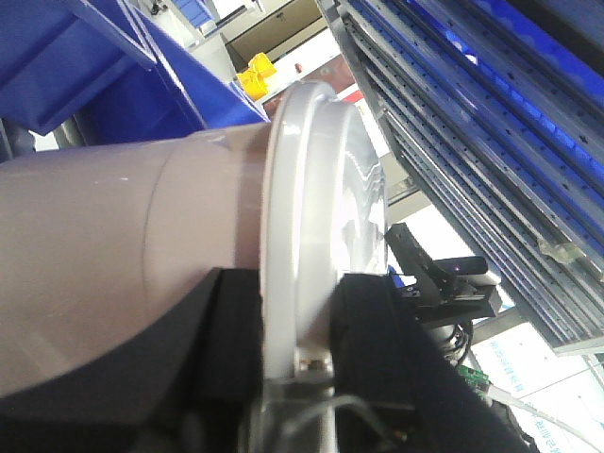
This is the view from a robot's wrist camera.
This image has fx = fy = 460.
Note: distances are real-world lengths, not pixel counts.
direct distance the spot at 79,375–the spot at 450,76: 794 millimetres
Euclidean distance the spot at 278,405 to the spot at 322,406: 10 millimetres
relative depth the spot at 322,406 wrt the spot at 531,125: -539 millimetres
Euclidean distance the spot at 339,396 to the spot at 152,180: 100 millimetres
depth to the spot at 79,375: 68 millimetres
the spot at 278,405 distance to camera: 101 millimetres
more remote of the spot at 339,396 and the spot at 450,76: the spot at 450,76
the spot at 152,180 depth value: 155 millimetres
